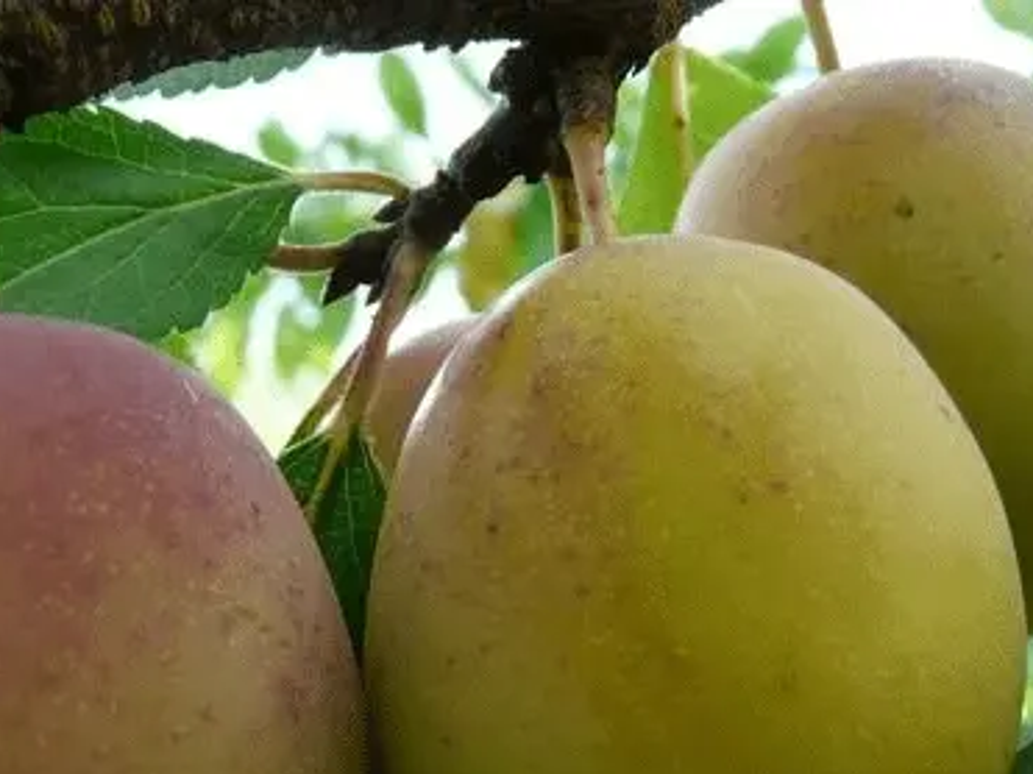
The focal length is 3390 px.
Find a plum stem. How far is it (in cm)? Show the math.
Position in the image: (371, 363)
Endpoints: (310, 522), (416, 243)
Span in the image = sqrt((416 - 310)^2 + (522 - 243)^2) = 298 px
Physical span: about 2.0 cm
Distance = focal length * physical span / span in the image = 3390 * 2.0 / 298 = 22.8 cm
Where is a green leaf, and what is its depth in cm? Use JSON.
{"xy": [62, 232], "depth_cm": 22.9}
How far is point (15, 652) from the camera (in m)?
0.18
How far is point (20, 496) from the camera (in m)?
0.18
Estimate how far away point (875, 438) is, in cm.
18.4
